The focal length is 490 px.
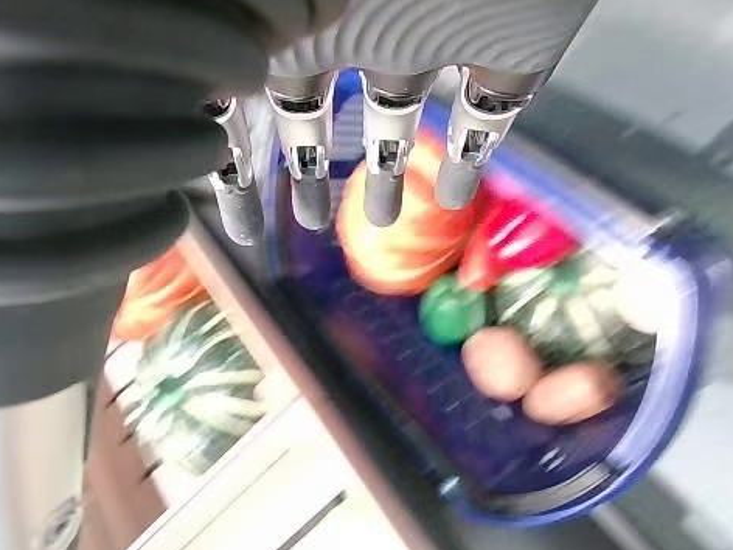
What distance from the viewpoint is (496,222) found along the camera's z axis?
55.1 centimetres

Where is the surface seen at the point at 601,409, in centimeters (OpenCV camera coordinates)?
(25.1, 14.4, 52.4)

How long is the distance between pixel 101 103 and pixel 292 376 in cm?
50.0

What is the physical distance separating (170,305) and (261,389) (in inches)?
7.67

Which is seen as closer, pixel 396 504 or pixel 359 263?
pixel 396 504

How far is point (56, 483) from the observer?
69 mm

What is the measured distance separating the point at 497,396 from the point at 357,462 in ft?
0.657

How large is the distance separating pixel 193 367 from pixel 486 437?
352mm

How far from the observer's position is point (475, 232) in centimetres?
58.4

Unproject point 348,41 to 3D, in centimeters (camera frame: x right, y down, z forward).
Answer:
(-0.3, -4.0, 9.2)

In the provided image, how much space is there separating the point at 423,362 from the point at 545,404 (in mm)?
151

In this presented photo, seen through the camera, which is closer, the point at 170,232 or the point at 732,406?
the point at 170,232

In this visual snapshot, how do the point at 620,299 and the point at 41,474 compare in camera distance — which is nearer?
the point at 41,474

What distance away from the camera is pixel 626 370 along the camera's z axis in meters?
0.542

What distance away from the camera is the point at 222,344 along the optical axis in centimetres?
57.4

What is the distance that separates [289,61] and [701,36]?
0.662 metres

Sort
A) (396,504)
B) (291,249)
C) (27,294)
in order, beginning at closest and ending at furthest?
(27,294), (396,504), (291,249)

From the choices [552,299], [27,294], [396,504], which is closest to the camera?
[27,294]

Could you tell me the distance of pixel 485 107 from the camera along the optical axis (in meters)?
0.148

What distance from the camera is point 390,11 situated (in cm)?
8.6

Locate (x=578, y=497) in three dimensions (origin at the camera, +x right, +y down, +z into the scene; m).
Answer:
(0.176, 0.185, 0.399)

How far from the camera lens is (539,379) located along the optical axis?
0.565m

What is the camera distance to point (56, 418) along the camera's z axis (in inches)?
2.51
